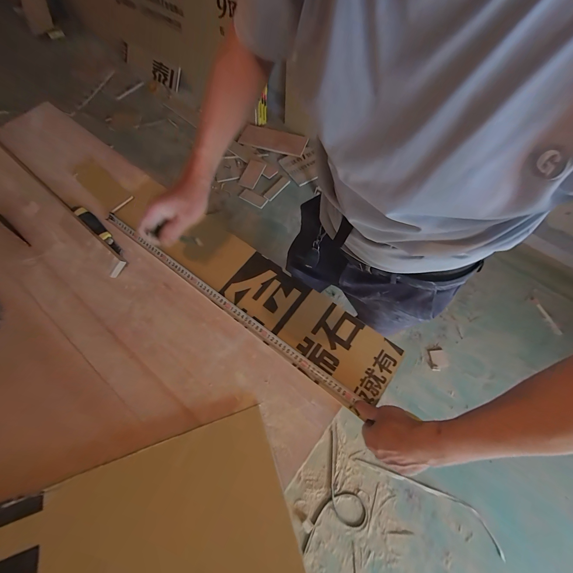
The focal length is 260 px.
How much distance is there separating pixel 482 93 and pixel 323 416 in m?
0.480

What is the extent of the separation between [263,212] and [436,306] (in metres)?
1.259

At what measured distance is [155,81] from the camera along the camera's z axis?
201.0cm

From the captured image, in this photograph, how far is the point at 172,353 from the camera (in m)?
0.534

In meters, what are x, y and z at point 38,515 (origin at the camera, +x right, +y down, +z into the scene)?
(-0.385, 0.355, 0.405)

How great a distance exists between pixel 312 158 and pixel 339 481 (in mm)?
1721

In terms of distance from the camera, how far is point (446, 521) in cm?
96.9

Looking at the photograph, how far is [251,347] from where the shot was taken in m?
0.528

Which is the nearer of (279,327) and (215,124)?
(215,124)

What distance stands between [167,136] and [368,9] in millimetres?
1995

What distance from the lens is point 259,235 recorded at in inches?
60.50

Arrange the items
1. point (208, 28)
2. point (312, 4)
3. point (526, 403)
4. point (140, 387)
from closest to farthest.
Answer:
point (312, 4) → point (526, 403) → point (140, 387) → point (208, 28)

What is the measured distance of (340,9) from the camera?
19.6 centimetres

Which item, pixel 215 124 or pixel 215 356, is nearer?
pixel 215 124

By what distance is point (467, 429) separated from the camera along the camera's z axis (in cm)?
30.6

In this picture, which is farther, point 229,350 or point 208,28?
point 208,28

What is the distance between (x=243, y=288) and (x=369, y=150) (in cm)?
38.8

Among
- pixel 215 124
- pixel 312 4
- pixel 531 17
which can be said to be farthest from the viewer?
pixel 215 124

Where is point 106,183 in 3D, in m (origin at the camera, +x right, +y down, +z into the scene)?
(-0.484, -0.277, 0.701)

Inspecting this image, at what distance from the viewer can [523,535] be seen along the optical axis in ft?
3.258

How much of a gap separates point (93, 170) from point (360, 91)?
76.8 centimetres

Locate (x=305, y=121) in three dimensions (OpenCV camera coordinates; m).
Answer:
(0.131, -1.112, 1.760)

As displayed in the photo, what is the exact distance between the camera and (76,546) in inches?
15.52
